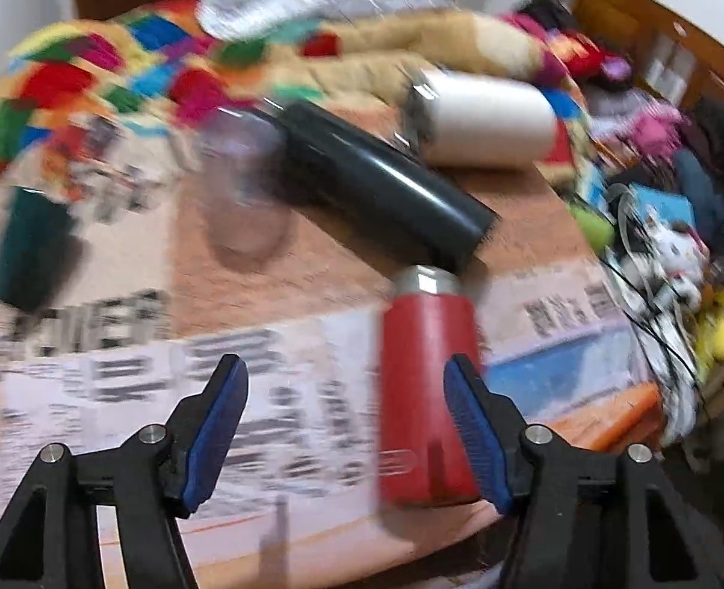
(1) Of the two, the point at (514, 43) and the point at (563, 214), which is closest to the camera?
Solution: The point at (563, 214)
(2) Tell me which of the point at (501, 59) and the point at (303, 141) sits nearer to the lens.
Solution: The point at (303, 141)
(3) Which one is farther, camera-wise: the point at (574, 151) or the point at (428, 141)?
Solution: The point at (574, 151)
